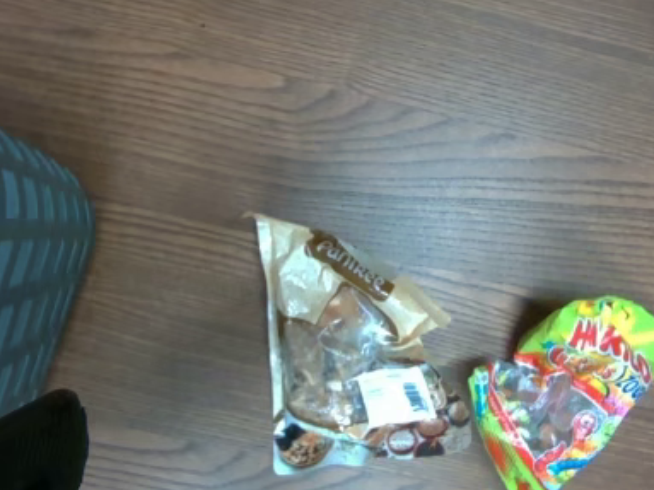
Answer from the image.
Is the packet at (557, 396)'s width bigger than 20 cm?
Nope

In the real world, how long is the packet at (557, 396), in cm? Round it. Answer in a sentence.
That's around 16 cm.

